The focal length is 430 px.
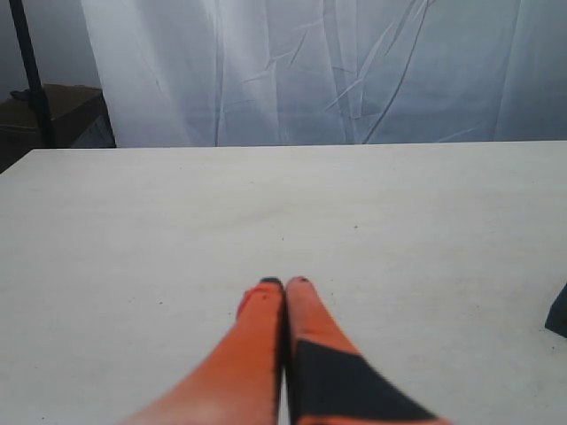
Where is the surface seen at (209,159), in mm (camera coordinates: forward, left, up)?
(659, 110, 50)

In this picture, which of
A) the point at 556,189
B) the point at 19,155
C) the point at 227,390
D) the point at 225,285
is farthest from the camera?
the point at 19,155

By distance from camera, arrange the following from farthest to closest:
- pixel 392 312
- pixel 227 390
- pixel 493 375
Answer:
pixel 392 312
pixel 493 375
pixel 227 390

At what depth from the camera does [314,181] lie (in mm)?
589

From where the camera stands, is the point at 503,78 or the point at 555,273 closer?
the point at 555,273

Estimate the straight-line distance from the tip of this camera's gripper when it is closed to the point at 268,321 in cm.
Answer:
3.0

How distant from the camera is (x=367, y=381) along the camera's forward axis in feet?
0.24

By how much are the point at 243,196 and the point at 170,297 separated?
189 mm

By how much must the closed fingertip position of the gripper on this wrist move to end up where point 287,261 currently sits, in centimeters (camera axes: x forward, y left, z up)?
(32.2, -0.4, -3.8)

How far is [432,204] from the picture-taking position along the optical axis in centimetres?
53.0

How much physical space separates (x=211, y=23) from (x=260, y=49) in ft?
0.30

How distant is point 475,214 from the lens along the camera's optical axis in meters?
0.51

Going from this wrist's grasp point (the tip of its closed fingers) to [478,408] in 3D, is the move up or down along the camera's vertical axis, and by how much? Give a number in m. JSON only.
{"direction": "down", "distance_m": 0.115}

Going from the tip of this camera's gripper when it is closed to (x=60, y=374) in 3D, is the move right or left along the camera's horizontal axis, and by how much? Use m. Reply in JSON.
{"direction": "left", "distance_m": 0.168}

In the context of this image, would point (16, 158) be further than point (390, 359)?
Yes

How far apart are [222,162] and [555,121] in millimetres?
612

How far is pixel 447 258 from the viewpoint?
441mm

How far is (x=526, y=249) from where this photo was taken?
17.73 inches

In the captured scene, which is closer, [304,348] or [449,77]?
[304,348]

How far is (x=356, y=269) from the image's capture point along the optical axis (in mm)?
428

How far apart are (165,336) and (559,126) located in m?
0.79

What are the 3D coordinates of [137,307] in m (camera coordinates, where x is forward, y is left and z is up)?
(0.391, 0.128, -0.102)

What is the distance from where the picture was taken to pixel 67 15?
0.85m

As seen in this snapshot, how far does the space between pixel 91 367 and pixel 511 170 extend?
55.7 cm

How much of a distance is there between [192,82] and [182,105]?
0.152 feet

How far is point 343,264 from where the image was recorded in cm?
43.6

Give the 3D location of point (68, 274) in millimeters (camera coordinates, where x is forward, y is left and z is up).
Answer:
(433, 210, -81)
